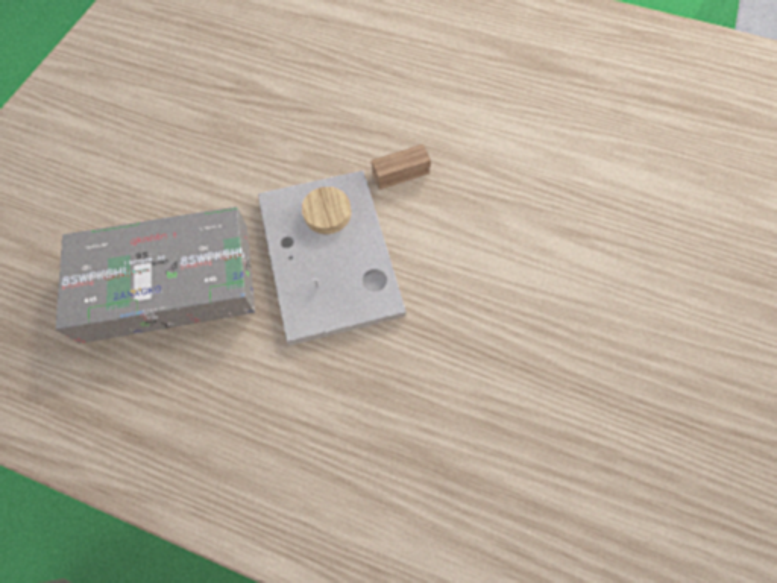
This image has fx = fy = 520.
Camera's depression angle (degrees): 66
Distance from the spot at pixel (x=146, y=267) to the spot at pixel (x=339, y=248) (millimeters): 167
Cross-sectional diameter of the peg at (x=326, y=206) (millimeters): 46
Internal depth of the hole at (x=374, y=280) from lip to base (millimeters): 8
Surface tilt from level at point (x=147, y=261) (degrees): 0
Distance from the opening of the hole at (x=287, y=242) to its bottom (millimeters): 10
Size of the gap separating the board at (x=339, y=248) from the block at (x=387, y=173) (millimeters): 9
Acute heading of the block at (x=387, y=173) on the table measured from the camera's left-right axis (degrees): 21
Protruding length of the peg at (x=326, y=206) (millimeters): 12
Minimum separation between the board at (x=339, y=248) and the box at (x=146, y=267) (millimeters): 17
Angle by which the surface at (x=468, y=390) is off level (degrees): 0
